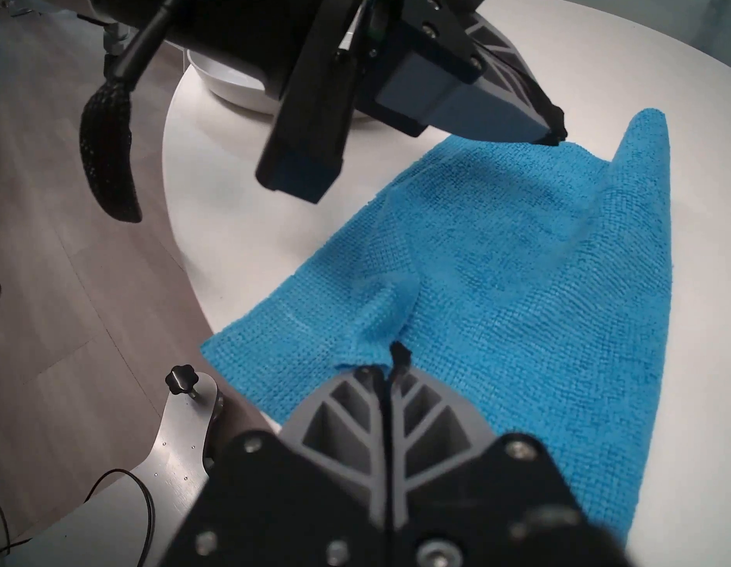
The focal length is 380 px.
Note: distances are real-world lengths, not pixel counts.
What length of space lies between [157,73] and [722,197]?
2419 mm

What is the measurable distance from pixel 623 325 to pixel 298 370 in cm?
11.6

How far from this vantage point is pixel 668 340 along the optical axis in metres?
0.137

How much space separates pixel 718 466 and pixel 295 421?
143 mm

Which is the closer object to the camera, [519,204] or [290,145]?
[290,145]

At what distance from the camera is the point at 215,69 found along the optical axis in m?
0.253

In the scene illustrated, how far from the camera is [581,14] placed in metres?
0.519

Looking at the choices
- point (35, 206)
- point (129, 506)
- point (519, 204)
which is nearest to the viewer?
point (519, 204)

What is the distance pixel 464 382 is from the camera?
11.8 centimetres

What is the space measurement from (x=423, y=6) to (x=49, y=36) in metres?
3.861

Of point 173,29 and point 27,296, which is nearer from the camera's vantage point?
point 173,29

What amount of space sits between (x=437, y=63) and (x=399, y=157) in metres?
0.095

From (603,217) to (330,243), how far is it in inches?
4.61

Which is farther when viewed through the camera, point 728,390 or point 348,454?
point 728,390

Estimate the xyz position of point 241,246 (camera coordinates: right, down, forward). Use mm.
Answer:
(-51, -15, 154)

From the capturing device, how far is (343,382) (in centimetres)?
10.0

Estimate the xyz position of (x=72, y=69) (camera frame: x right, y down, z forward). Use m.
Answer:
(-1.774, -1.264, 1.941)

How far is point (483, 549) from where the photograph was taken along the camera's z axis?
0.164 feet

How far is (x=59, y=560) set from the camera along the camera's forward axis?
0.523 meters

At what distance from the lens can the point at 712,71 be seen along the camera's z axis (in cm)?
44.0

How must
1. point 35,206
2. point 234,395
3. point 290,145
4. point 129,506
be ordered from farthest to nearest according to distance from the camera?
point 35,206 → point 234,395 → point 129,506 → point 290,145

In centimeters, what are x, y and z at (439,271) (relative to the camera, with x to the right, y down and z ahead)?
(2.9, -0.5, 14.7)

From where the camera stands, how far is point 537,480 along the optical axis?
0.063 metres
